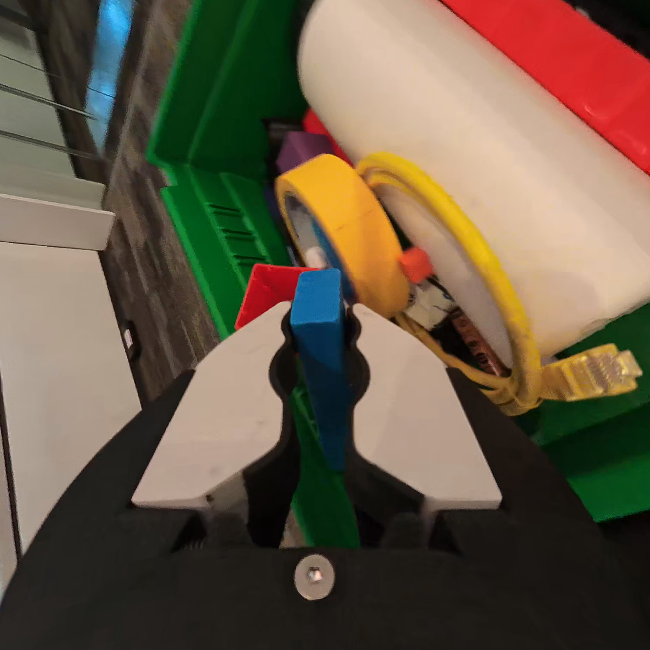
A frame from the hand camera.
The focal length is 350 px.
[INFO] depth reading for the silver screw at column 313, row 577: 5 centimetres
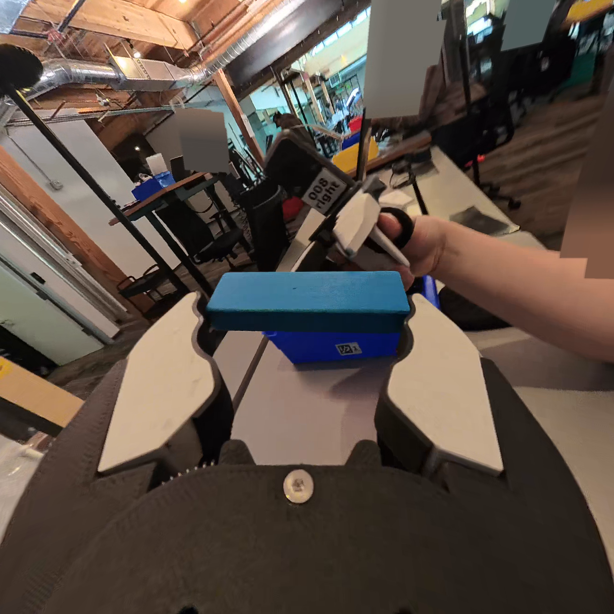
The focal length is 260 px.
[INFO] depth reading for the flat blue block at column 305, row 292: 12 centimetres
